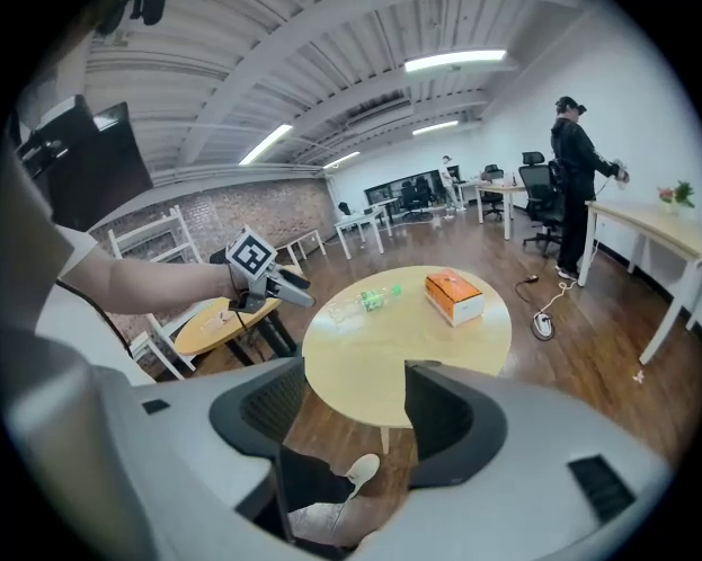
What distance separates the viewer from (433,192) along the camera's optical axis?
15.595 ft

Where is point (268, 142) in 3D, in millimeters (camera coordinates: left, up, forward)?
(1224, 2027, 1941)

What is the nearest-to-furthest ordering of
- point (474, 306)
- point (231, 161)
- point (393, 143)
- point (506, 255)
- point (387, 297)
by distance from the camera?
point (474, 306), point (387, 297), point (506, 255), point (231, 161), point (393, 143)

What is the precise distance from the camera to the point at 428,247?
8.609 feet

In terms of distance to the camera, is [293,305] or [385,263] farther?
[385,263]

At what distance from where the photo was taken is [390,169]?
4.88 metres

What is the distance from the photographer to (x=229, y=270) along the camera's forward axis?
0.931 feet

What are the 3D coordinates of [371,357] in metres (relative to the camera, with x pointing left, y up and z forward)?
(-0.046, -0.179, 0.373)

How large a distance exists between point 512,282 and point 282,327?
7.190 feet

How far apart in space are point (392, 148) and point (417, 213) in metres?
2.28

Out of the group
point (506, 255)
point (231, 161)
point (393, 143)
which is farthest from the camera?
point (393, 143)

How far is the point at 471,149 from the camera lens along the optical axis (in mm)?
3660

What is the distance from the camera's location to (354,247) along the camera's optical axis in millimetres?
4060

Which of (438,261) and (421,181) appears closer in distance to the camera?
(438,261)

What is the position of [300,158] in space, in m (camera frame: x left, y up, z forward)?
(1.458, 3.474, 4.106)

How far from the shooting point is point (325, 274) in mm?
3073

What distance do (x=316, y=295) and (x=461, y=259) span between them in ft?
6.68

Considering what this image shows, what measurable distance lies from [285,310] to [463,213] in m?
4.69

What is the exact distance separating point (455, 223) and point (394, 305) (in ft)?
12.21

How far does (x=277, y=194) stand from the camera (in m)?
4.08

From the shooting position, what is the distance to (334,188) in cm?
584.6

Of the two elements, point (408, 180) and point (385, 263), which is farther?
point (408, 180)

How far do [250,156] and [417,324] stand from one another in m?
3.24
